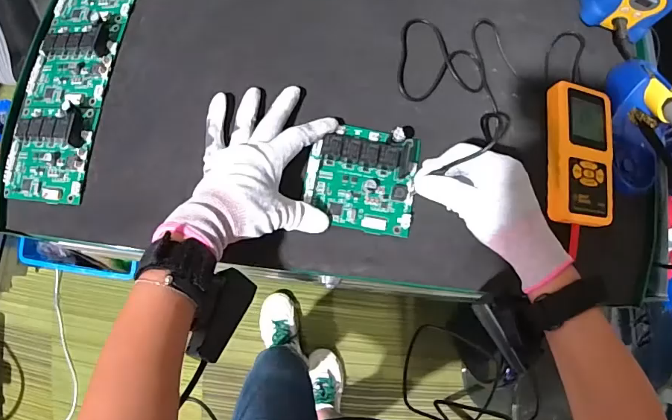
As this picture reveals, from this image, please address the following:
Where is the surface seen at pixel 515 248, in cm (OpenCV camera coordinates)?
(13.3, 2.8, 32.3)

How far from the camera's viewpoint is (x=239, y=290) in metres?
0.326

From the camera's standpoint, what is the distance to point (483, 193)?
1.110 ft

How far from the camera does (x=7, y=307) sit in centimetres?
113.6

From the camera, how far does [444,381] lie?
1.188m

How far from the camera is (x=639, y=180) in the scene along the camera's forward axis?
1.387ft

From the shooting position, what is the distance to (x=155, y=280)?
0.258m

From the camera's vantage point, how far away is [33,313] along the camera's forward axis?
1.138 meters

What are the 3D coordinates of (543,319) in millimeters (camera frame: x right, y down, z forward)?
(159, 83, 318)

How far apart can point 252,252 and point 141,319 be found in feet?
0.501

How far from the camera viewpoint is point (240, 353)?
127.6cm

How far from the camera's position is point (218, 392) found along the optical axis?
1.157 metres

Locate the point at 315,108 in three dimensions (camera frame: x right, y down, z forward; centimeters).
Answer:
(-2.0, -9.2, 41.1)
